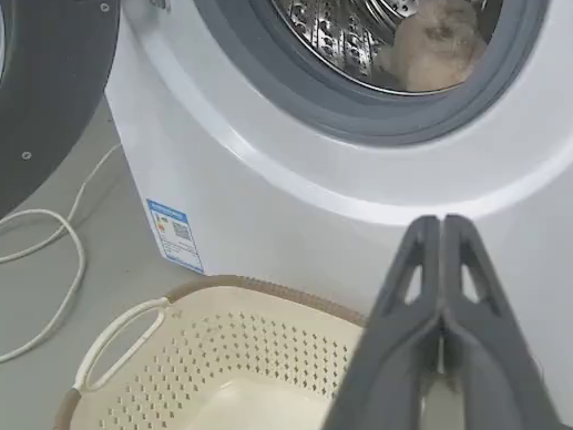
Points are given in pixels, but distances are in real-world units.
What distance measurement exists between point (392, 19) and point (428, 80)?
272 mm

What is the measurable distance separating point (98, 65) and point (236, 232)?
0.242 metres

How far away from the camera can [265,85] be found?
559 millimetres

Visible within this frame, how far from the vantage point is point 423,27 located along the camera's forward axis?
565 mm

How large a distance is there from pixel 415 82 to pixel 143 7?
291mm

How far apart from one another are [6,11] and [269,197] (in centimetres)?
28.4

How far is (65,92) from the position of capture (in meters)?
0.552

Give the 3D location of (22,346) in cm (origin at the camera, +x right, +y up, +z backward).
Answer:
(-33.2, -16.9, -80.2)

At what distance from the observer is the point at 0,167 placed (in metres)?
0.551

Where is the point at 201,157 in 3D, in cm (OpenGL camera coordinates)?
(-9.3, 6.5, -65.5)

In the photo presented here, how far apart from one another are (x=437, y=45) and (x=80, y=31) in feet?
1.113

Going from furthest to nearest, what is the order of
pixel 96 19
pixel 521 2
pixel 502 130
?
pixel 96 19 → pixel 502 130 → pixel 521 2

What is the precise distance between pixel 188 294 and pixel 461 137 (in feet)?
1.119

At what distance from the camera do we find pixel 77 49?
1.773 ft

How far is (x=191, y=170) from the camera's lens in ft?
2.228

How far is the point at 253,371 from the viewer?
690 mm

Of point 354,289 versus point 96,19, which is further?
point 354,289

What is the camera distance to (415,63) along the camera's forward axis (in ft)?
2.020

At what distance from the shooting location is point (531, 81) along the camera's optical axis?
382 millimetres

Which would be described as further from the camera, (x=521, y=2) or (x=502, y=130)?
(x=502, y=130)

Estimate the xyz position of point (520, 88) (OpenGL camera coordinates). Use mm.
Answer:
(177, 99, -390)

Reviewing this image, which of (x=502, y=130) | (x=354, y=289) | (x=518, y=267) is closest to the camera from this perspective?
(x=502, y=130)

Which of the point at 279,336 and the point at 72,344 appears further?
the point at 72,344
